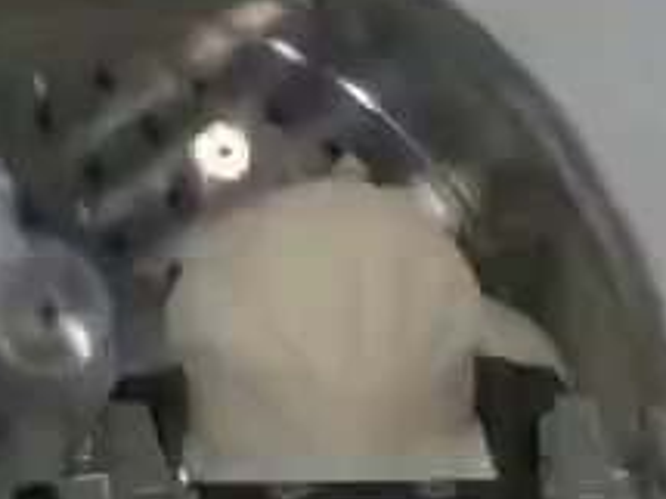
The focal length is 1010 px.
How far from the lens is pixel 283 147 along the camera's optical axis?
0.354m

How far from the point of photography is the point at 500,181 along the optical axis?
1.100 ft

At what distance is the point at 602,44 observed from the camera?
599 mm

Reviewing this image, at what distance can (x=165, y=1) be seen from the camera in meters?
0.332

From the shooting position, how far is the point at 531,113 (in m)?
0.314

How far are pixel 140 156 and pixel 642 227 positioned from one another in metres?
0.345

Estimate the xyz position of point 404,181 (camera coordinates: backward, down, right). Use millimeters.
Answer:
(-363, -25, 25)

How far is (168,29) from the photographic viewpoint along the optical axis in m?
0.345

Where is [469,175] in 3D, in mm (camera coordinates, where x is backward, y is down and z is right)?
(-346, -26, 46)

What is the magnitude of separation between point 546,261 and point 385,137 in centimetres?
7.4

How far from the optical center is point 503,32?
1.888ft

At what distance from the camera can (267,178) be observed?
1.145 ft

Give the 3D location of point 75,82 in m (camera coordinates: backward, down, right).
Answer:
(-0.332, -0.056, -0.087)

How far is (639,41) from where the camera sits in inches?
23.96
